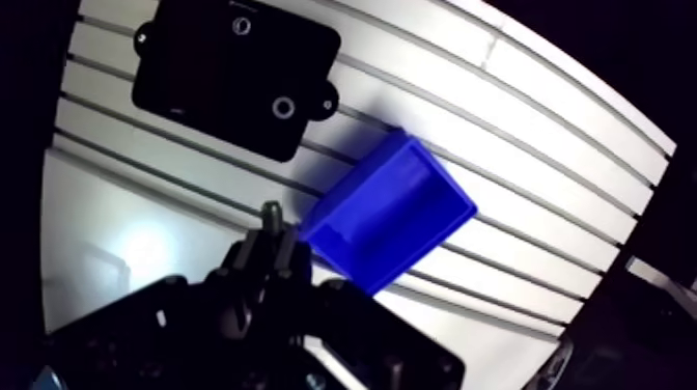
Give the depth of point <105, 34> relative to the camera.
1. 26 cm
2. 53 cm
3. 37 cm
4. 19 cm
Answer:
3.
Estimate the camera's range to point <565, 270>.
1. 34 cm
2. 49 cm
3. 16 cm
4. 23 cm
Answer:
2.
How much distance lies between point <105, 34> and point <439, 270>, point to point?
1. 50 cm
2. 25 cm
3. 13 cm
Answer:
1.
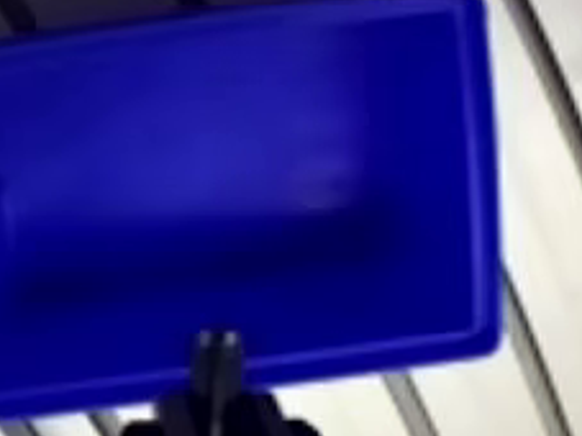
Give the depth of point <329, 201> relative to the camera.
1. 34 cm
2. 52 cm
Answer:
1.
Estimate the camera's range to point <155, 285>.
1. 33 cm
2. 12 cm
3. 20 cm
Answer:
1.
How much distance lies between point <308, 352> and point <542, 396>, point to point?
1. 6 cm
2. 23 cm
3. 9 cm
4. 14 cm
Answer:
4.
